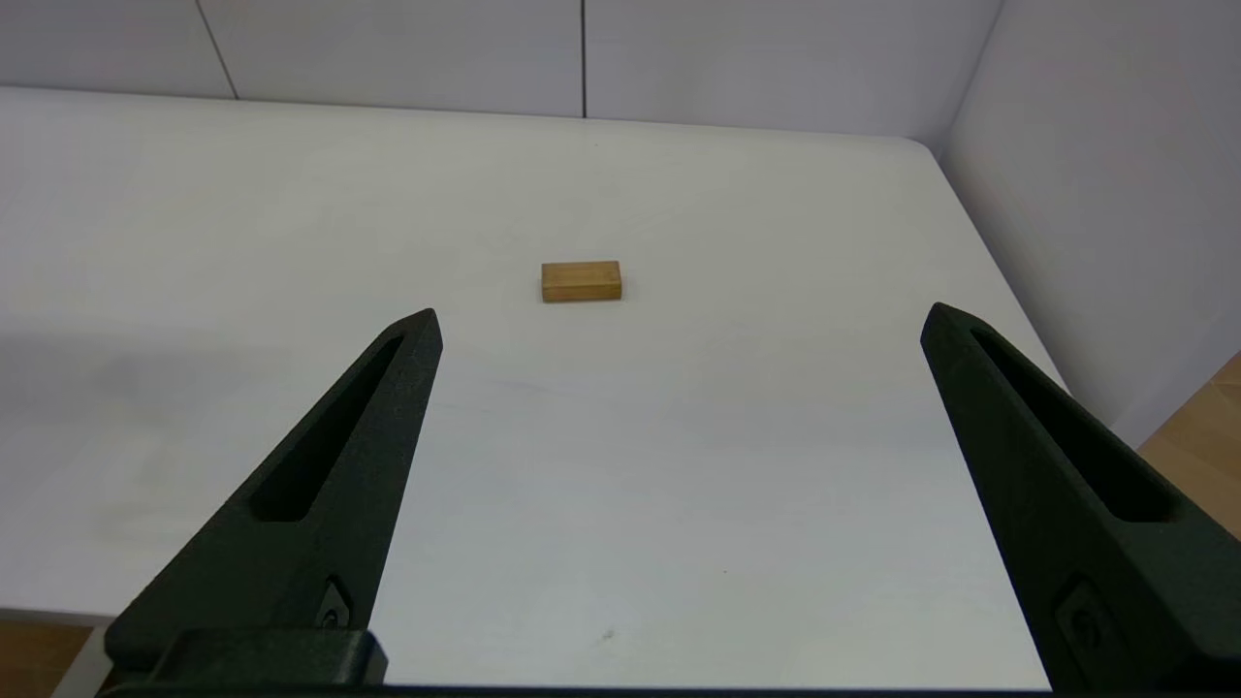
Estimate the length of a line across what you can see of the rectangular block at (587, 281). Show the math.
Real size ~ 5.8 cm
Edges: (541, 283), (622, 280)
Size in pixels = sqrt((622 - 541)**2 + (283 - 280)**2) = 81 px
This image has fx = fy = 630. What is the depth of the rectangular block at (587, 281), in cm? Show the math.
Depth = focal length * real size / size in pixels = 630 * 5.8 / 81 = 45.1 cm
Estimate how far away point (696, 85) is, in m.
0.634
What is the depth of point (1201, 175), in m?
0.357
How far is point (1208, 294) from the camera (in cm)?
34.8
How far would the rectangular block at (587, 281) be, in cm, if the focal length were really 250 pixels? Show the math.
Depth = focal length * real size / size in pixels = 250 * 5.8 / 81 = 17.9 cm
